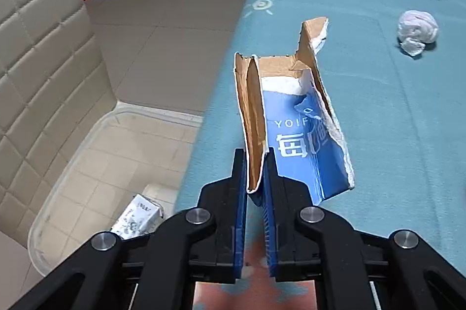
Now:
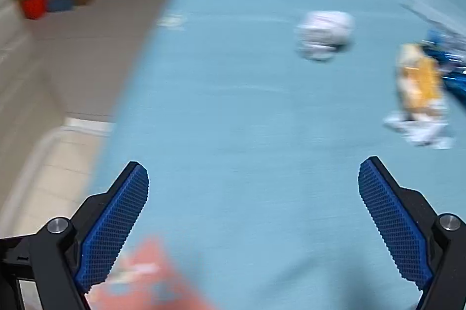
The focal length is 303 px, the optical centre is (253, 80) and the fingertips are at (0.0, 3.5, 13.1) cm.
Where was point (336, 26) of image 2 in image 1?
[428, 25]
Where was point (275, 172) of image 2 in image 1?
[393, 159]
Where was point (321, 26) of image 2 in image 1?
[418, 23]
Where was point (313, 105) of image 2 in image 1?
[416, 97]
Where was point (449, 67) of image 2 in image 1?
out of view
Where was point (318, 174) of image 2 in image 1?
[431, 162]
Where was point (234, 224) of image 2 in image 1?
[362, 208]
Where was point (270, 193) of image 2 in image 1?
[391, 179]
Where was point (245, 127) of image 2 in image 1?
[358, 113]
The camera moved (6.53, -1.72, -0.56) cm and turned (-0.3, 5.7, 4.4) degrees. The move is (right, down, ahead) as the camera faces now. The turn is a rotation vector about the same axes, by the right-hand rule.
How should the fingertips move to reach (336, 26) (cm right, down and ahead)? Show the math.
In image 1: (428, 25)
Lens distortion: too large to triangulate
Depth ≈ 28.9 cm
Right of the camera ≈ 8.2 cm
Down from the camera ≈ -5.4 cm
From the fingertips = (right, down, depth) − fingertips = (8.2, -5.4, 28.9) − (0.0, 3.5, 13.1) = (8.2, -8.9, 15.8) cm
Between the fingers? no
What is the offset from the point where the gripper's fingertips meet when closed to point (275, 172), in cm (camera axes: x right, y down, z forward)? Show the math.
In image 1: (393, 159)
Lens distortion: too large to triangulate
Depth ≈ 20.1 cm
Right of the camera ≈ 1.5 cm
Down from the camera ≈ 6.4 cm
From the fingertips = (right, down, depth) − fingertips = (1.5, 6.4, 20.1) − (0.0, 3.5, 13.1) = (1.5, 2.9, 7.0) cm
Between the fingers? no
